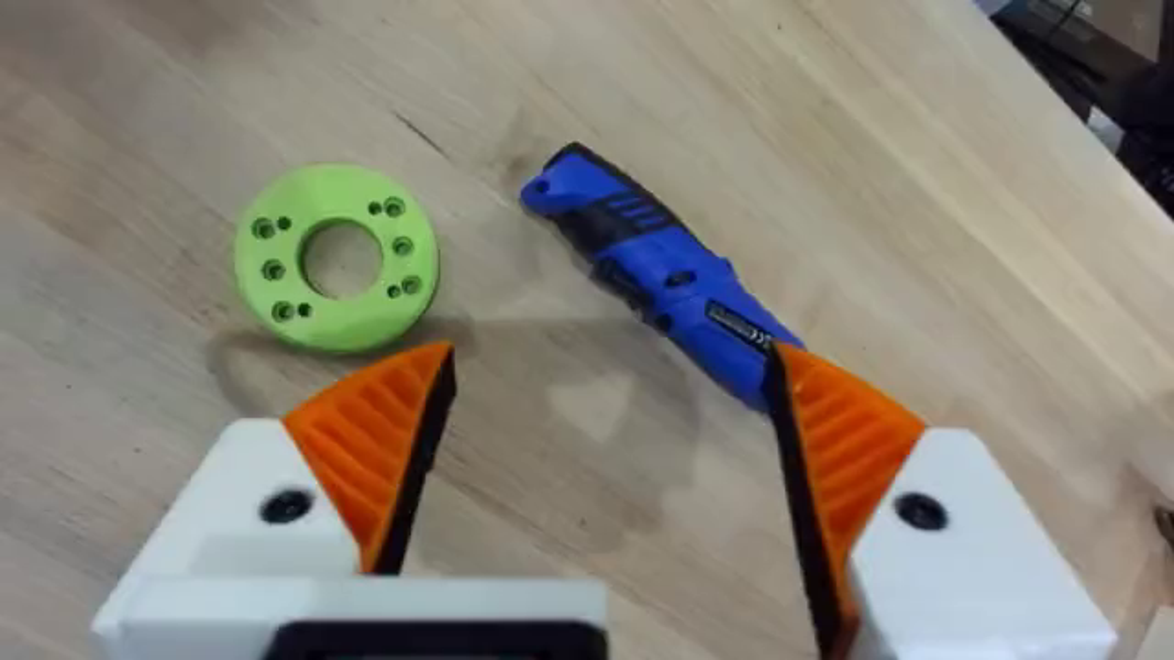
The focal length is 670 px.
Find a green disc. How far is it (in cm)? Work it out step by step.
Location: (323, 195)
Edge pixels: (336, 164), (336, 351)
Size in pixels = 351 − 164 = 187 px
Real size ≈ 8.6 cm
Distance from the camera = focal length × real size / size in pixels = 670 × 8.6 / 187 = 30.8 cm
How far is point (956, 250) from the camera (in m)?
0.434
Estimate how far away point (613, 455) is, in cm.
36.3
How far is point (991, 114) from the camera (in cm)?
44.4
